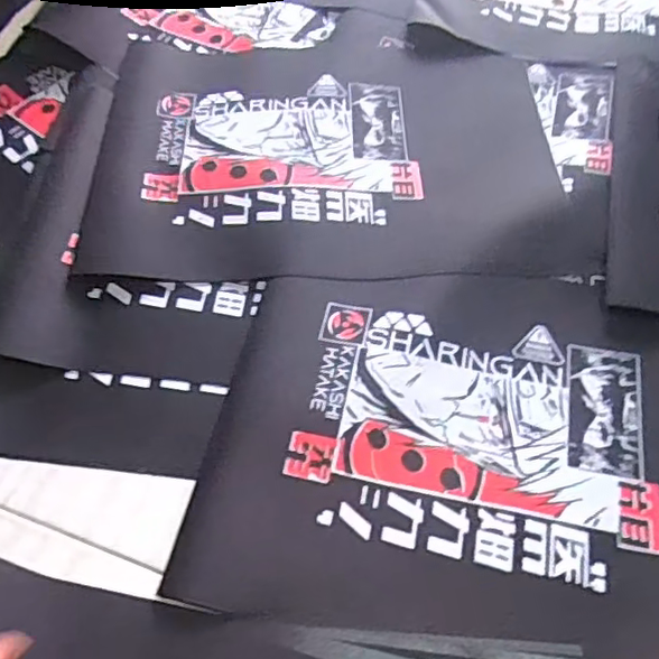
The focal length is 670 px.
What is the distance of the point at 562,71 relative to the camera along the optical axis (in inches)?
33.24

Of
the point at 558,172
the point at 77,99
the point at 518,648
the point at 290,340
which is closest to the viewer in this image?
the point at 518,648

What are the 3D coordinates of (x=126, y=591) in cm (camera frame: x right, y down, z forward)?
(-15.2, 19.6, 50.4)

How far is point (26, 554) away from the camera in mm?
516

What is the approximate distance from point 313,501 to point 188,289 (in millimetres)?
250

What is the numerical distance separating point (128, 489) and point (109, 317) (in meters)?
0.17

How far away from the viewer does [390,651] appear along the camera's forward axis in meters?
0.49

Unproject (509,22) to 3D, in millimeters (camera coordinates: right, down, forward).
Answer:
(240, -409, 897)

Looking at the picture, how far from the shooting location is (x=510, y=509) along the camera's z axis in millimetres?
540

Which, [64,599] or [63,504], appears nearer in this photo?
[64,599]

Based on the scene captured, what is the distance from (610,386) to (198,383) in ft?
1.21

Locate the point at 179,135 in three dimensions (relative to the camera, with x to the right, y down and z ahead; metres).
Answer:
(-0.172, -0.224, 0.774)

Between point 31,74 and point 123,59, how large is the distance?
0.12 m

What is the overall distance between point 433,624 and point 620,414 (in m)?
0.24

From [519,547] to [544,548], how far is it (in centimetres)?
1.9

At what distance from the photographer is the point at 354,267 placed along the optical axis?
2.201 feet

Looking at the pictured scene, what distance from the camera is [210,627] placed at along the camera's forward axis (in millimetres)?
494

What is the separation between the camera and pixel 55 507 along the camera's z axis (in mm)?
551

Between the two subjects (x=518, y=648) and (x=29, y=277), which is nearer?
(x=518, y=648)

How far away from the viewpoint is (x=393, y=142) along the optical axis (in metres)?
0.77

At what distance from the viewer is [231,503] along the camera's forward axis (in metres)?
0.54

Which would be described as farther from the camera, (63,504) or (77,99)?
(77,99)

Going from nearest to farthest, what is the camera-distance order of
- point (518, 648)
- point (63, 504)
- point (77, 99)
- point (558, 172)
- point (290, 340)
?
point (518, 648), point (63, 504), point (290, 340), point (558, 172), point (77, 99)
